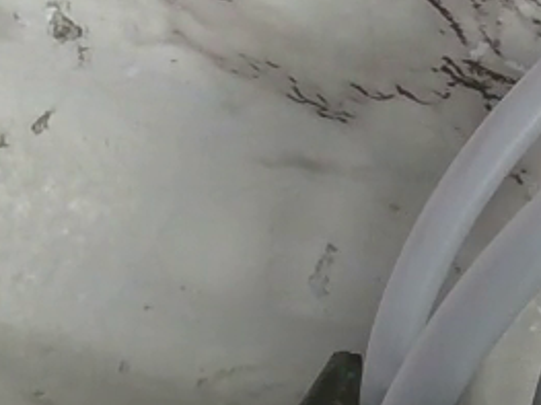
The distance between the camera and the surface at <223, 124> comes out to 5.7 in.
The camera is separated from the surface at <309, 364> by 6.1 in.
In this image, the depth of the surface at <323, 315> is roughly 6.0 in.
